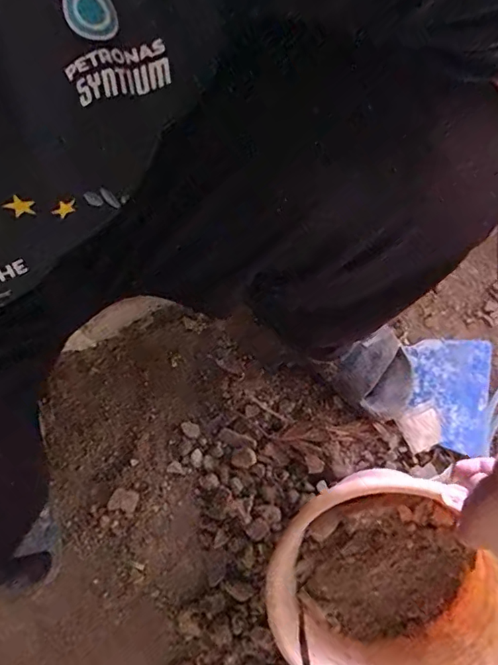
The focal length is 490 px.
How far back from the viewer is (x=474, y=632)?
0.542 metres

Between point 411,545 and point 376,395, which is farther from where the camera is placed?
point 376,395

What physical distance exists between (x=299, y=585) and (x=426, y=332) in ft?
1.325

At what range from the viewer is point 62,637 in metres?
0.706

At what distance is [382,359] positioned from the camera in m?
0.687

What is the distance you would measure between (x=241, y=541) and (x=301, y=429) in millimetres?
182

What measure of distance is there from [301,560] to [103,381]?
15.72 inches

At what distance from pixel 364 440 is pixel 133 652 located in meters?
0.438

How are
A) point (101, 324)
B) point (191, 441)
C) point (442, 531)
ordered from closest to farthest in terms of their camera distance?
point (442, 531) → point (101, 324) → point (191, 441)

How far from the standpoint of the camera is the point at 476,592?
0.548 metres

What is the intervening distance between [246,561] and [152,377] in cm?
30.2

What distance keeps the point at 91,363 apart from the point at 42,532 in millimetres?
248

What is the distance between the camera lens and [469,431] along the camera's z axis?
703mm

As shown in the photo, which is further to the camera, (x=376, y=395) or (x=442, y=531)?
(x=376, y=395)

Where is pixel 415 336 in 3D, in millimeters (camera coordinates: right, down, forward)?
(252, 6, 744)

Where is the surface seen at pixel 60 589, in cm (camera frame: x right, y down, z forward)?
(-27.2, 37.0, 71.0)

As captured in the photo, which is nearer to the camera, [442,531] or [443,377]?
[442,531]

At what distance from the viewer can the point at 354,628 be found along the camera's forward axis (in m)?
0.568

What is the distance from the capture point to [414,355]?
0.737 meters

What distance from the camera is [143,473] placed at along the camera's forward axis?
734mm

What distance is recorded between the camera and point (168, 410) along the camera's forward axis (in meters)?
0.758

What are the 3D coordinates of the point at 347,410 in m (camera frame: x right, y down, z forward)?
(0.140, 0.111, 0.701)

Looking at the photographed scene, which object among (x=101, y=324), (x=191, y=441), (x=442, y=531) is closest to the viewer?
(x=442, y=531)
